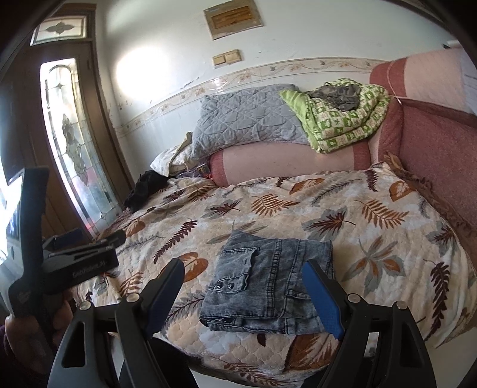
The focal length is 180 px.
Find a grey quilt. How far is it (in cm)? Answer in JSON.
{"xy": [250, 115], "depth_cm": 77.2}
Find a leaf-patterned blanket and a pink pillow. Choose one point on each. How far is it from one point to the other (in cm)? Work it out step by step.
Leaf-patterned blanket: at (395, 249), depth ≈ 29.9 cm
Pink pillow: at (235, 164), depth ≈ 86.2 cm
Gap in the image plane ≈ 48.4 cm
Depth gap = 86.2 − 29.9 = 56.3 cm
Distance = √(gap in the image plane² + depth gap²) = √(48.4² + 56.3²) = 74.2 cm
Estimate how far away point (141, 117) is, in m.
1.13
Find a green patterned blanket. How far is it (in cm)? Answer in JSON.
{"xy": [330, 128], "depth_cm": 58.6}
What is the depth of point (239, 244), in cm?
40.7
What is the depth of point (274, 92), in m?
0.78
